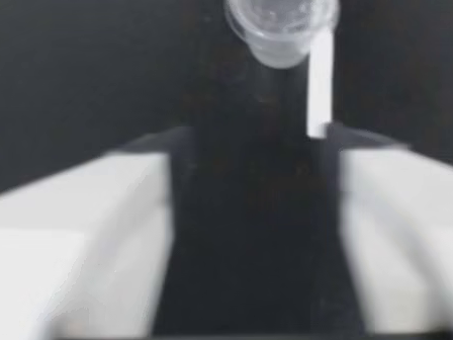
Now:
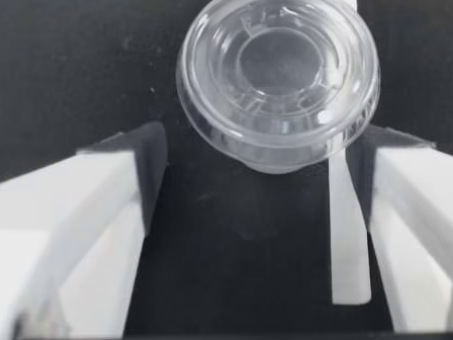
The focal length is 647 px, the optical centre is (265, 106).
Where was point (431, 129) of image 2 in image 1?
[371, 45]
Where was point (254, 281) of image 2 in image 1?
[264, 121]
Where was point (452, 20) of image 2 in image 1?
out of view
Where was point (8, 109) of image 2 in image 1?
[123, 26]
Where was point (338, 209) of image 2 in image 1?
[314, 87]
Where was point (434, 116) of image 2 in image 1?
[374, 38]
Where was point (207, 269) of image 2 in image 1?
[238, 114]
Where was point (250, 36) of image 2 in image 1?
out of view
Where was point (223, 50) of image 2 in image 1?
out of view
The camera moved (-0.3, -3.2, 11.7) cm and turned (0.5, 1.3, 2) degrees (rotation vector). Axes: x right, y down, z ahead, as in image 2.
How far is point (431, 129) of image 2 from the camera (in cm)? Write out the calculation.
In image 1: (371, 45)
Lens distortion: small
Without the rotation = (371, 45) rotated by (-0.5, -1.3, -2) degrees = (354, 47)
Parallax in y = 47 - 129 = -82 px
Pixels from centre = 47 - 106 = -59 px
Depth = (focal length * move down - pixels from centre * move ahead) / parallax = (647 * (-3.2) - (-59) * 11.7) / (-82) = (-2070.4 - (-690.3)) / (-82) = -1380.1 / (-82) = 16.8 cm
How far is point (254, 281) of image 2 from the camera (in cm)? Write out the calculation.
In image 1: (264, 121)
Lens distortion: small
Without the rotation = (264, 121) rotated by (-0.5, -1.3, -2) degrees = (250, 127)
Parallax in y = 127 - 281 = -154 px
Pixels from centre = 127 - 106 = 21 px
Depth = (focal length * move down - pixels from centre * move ahead) / parallax = (647 * (-3.2) - 21 * 11.7) / (-154) = (-2070.4 - 245.7) / (-154) = -2316.1 / (-154) = 15.0 cm
